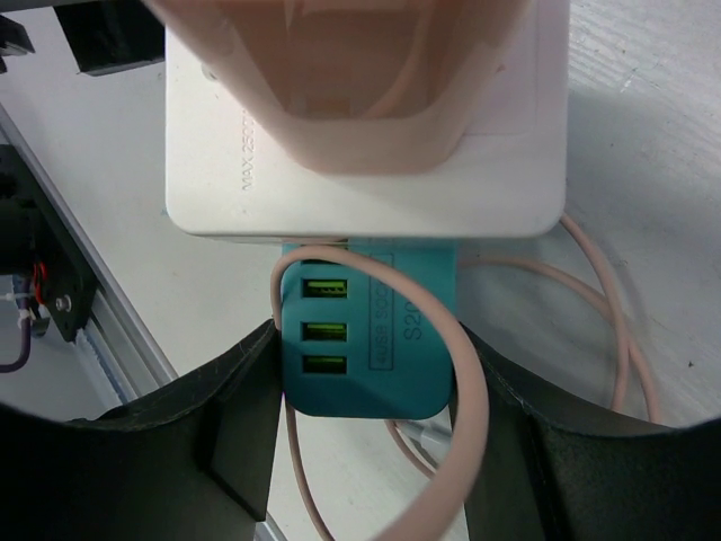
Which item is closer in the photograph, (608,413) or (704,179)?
(608,413)

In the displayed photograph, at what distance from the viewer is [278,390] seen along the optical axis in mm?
129

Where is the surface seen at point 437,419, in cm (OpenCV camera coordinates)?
(2.6, 5.5, 17.0)

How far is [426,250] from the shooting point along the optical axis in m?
0.114

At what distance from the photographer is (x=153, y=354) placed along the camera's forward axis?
0.960 feet

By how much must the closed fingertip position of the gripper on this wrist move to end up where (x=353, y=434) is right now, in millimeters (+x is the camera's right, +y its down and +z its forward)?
(-6, 52, 48)

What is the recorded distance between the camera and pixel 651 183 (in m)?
0.122

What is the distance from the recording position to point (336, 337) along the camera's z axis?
0.120 m

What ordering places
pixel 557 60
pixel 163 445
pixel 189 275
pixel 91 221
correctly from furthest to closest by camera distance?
pixel 91 221 > pixel 189 275 > pixel 557 60 > pixel 163 445

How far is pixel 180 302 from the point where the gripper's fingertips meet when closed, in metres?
0.165

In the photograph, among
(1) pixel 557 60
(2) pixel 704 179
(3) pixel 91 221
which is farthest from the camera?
(3) pixel 91 221

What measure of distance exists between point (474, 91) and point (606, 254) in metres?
0.088

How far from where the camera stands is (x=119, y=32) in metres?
0.165

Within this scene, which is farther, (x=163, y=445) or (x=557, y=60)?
(x=557, y=60)

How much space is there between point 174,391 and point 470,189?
0.070m

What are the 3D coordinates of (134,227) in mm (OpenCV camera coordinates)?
(-157, -34, 295)

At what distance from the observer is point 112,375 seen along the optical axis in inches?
13.06

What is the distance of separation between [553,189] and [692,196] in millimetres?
61

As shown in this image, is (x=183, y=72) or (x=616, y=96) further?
(x=616, y=96)

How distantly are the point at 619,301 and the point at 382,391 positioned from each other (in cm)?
7.5

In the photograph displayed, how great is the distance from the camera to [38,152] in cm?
38.2

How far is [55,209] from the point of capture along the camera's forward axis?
14.32 inches

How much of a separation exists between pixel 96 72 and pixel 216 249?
0.099 m

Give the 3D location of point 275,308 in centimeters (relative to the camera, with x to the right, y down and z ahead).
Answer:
(-2.6, 0.9, 12.3)

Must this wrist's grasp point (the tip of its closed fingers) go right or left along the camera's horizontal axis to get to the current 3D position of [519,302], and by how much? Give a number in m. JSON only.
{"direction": "right", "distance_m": 0.051}

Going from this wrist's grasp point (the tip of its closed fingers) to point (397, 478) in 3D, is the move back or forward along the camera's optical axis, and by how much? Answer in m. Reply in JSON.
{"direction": "forward", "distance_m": 0.036}
